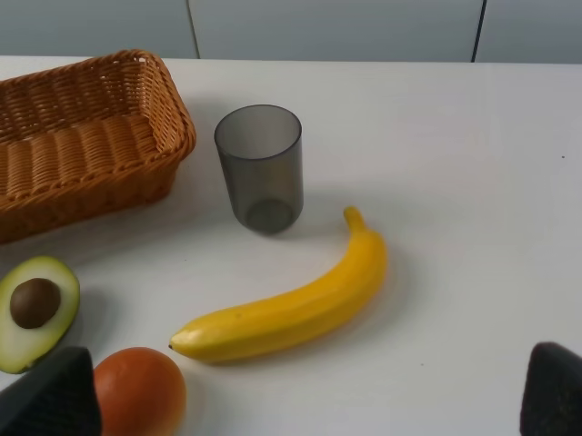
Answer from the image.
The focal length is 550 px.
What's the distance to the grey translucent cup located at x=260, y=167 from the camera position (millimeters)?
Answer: The depth is 415 mm.
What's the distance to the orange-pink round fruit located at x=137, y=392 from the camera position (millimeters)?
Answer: The depth is 344 mm.
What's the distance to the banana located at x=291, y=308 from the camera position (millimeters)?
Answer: The depth is 397 mm.
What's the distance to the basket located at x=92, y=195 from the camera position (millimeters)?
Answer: The depth is 469 mm.
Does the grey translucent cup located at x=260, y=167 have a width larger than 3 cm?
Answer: yes
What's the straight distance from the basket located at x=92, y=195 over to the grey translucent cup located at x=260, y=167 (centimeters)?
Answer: Approximately 15.6 cm.
